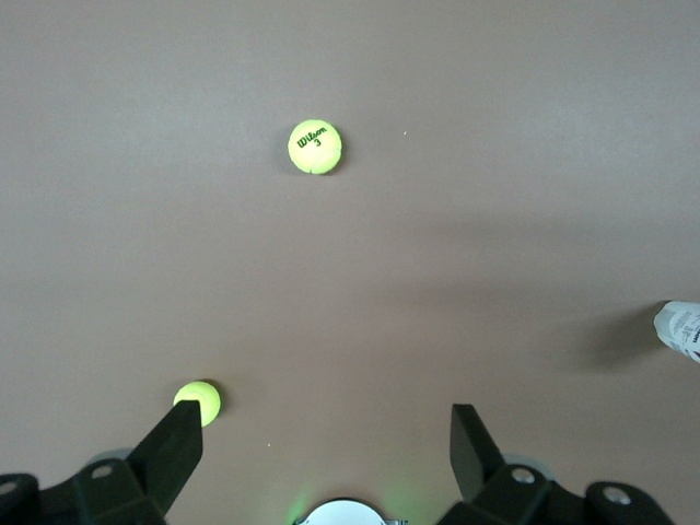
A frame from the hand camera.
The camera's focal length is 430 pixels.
From the lens, the spot at pixel (95, 349) is about 26.0in away.
The estimated depth of the spot at pixel (150, 220) from the camera is 24.1in.
Measured from the camera, the spot at pixel (217, 496) is 28.3in away.
Along the viewing axis, the spot at pixel (442, 155) lies beyond the spot at pixel (86, 474) by 19.2in.
The distance separating the spot at pixel (95, 349) and the spot at pixel (86, 474) is roughly 25.9in.
Of the spot at pixel (674, 214) and the spot at pixel (234, 482), nearest the camera position is the spot at pixel (674, 214).
